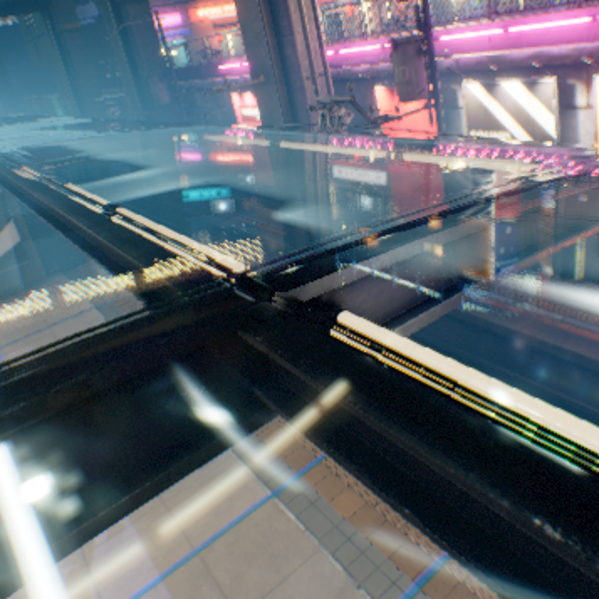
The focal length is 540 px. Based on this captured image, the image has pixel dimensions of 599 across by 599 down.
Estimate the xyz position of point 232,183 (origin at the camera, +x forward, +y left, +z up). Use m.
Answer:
(29.33, 3.70, 6.59)

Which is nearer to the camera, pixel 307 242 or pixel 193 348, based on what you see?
pixel 193 348

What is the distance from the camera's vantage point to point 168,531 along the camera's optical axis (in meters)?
10.5

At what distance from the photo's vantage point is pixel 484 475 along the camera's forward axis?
107 cm

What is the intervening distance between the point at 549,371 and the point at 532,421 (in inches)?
508

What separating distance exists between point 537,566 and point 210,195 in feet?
99.8

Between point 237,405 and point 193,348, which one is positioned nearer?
point 193,348

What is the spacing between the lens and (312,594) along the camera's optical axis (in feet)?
29.0

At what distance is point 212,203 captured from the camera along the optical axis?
1130 inches

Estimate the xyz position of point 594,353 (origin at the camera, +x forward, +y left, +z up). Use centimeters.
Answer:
(1198, -655, -110)

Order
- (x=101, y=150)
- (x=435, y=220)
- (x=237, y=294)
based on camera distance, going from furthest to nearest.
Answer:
(x=101, y=150) > (x=435, y=220) > (x=237, y=294)

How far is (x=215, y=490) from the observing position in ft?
36.2

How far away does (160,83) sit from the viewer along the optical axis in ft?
84.2

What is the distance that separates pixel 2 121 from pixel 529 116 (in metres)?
18.0

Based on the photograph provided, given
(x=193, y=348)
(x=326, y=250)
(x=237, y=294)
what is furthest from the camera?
(x=326, y=250)

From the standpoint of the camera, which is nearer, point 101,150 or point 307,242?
point 101,150

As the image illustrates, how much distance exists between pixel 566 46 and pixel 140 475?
1365 centimetres

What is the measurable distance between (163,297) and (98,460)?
1.12m

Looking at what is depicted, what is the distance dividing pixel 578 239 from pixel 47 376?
2.58 metres

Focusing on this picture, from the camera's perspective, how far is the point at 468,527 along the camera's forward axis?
1267 millimetres

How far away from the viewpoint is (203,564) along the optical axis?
31.9ft

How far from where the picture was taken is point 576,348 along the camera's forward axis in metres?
12.3

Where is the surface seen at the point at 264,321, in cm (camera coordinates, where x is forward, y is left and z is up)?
(177, 11, -6)
